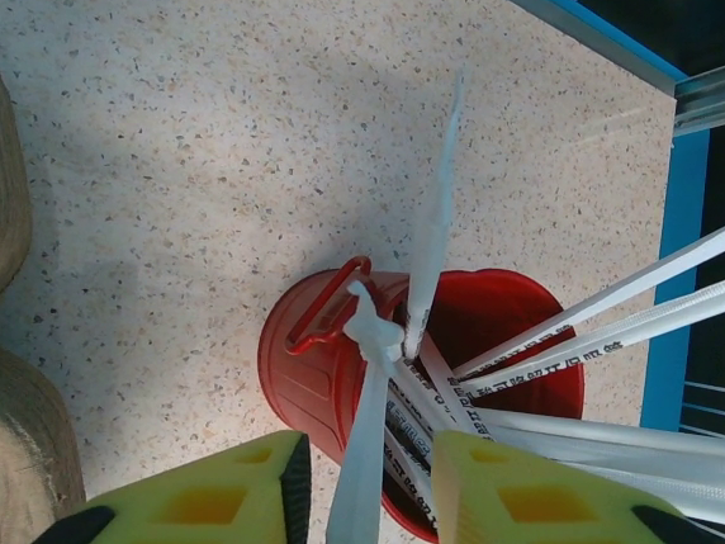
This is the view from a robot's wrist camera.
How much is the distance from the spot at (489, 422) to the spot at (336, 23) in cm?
21.8 cm
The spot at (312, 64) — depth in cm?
26.2 cm
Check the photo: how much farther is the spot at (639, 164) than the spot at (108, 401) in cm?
17.3 cm
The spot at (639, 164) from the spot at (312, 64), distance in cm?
27.8 cm
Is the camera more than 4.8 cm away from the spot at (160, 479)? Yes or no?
Yes
